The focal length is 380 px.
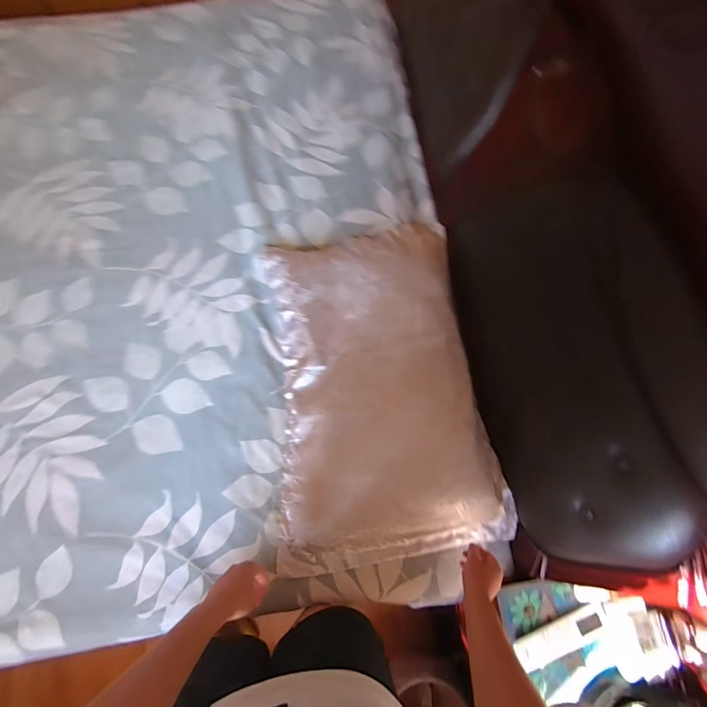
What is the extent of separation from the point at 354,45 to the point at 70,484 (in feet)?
4.553

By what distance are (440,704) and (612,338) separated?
1122 millimetres

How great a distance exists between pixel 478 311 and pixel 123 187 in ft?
3.239

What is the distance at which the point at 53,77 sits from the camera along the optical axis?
1.111 m

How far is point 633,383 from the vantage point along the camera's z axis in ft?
1.964

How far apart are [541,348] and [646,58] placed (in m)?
0.483

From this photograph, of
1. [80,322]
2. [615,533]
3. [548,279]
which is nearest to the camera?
[615,533]

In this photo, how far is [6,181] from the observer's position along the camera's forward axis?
1.025 m

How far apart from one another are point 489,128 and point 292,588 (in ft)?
3.699

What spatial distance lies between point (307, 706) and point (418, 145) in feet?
4.026

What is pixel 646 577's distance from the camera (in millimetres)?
593

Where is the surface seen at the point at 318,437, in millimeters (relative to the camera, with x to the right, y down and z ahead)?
(-72, 176, 785)

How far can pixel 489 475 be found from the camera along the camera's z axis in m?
0.790

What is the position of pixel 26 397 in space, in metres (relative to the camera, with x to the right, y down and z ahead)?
(-0.736, 0.100, 0.854)

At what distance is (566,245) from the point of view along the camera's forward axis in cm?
70.4

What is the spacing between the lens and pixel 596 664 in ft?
2.300

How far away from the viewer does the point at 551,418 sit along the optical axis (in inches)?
27.42

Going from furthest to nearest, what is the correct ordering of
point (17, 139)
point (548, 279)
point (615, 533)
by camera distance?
point (17, 139) → point (548, 279) → point (615, 533)

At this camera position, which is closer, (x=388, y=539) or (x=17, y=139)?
(x=388, y=539)

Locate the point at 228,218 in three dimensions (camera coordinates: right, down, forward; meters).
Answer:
(-0.325, -0.352, 0.996)

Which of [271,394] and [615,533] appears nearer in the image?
[615,533]

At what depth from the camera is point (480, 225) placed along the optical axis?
0.886 metres
